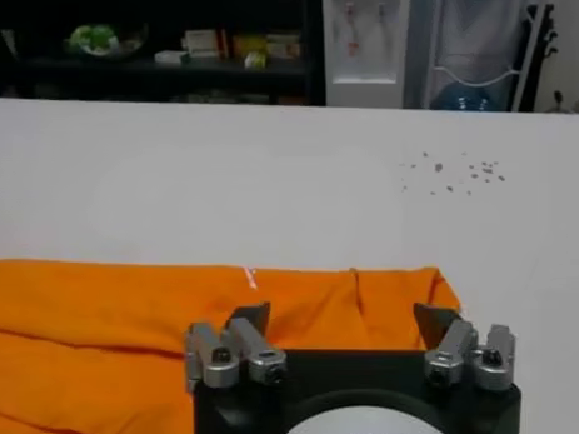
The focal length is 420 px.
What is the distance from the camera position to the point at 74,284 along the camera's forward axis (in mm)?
379

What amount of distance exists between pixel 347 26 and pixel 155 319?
4.452 feet

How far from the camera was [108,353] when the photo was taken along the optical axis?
0.319 metres

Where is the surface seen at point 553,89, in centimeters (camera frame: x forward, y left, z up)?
(169.2, -114.2, 55.2)

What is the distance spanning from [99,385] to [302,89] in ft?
5.892

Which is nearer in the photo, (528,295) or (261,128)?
(528,295)

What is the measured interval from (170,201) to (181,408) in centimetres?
24.5

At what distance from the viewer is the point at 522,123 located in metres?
0.534

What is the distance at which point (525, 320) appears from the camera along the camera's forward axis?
30.1cm

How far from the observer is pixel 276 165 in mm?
504

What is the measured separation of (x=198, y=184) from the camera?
487 mm

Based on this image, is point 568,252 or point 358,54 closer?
point 568,252

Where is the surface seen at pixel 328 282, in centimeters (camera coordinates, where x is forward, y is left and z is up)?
(35.0, -3.3, -5.5)

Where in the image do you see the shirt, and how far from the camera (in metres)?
[106,320], 0.343 metres

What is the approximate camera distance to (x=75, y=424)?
27.7 centimetres

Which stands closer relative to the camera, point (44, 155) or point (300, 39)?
point (44, 155)

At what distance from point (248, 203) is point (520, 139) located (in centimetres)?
35.1

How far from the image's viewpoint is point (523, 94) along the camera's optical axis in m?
1.593
